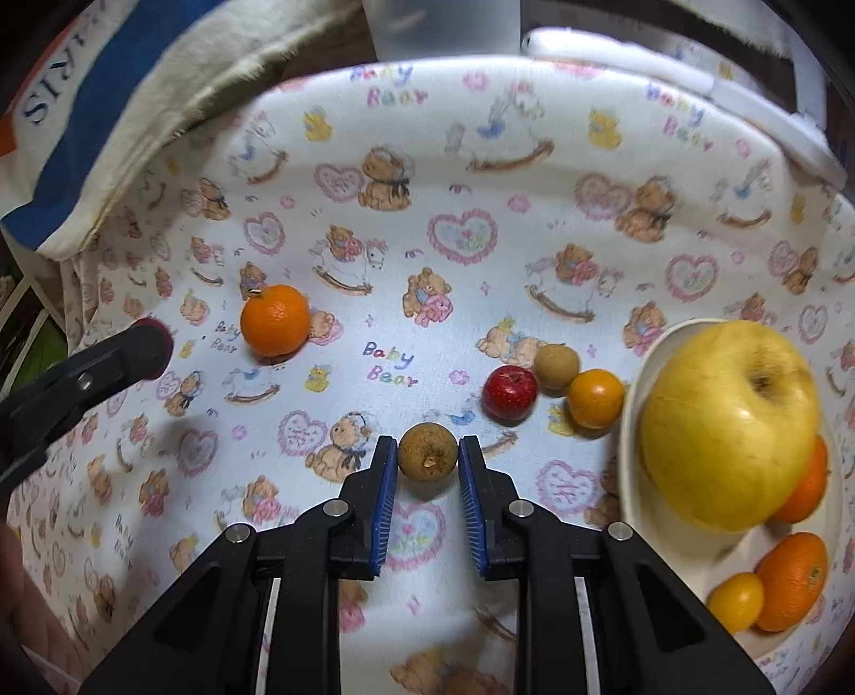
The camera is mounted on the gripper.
Question: Robot gripper fingers open to 1 cm: is the small red fruit at (508, 394) narrow enough to fit between them? Format: JSON
Answer: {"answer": false}

Question: From the small red fruit at (508, 394), in which camera directions and by how much does the small brown fruit at (428, 447) lie? Left/right, up/down, forward/back please. Give it in cm. Use signs: + is right and up and forward. Format: JSON
Answer: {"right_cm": -3.6, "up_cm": -1.6, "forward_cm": -2.7}

